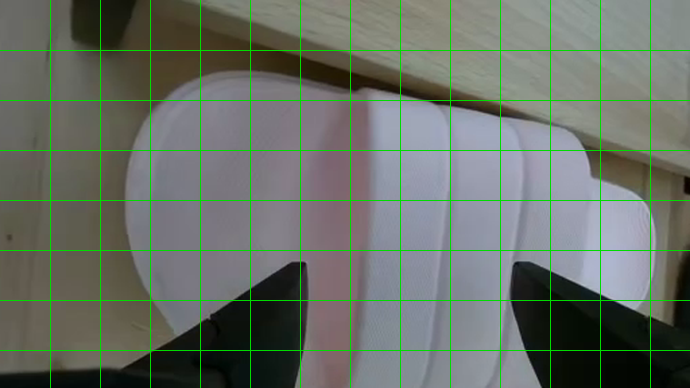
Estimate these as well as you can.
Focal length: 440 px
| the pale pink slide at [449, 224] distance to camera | 118 millimetres. |
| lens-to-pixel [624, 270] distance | 213 millimetres. |
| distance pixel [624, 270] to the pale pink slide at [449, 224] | 151 millimetres. |
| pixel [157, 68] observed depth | 128 millimetres. |
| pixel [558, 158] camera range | 130 millimetres. |
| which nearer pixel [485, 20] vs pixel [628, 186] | Pixel [485, 20]. |
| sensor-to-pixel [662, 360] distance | 58 millimetres. |
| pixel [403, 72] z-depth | 118 millimetres. |
